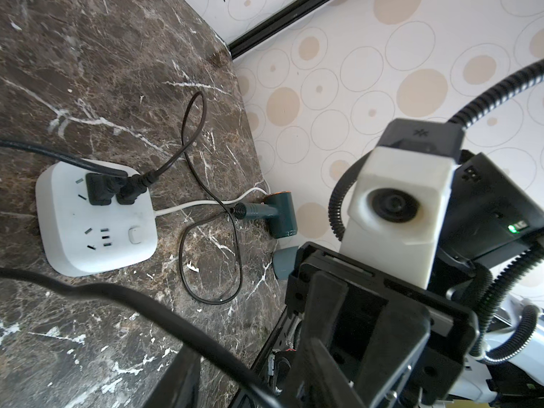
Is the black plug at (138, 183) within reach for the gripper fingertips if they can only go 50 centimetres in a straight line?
Yep
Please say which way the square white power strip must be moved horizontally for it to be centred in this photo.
Right
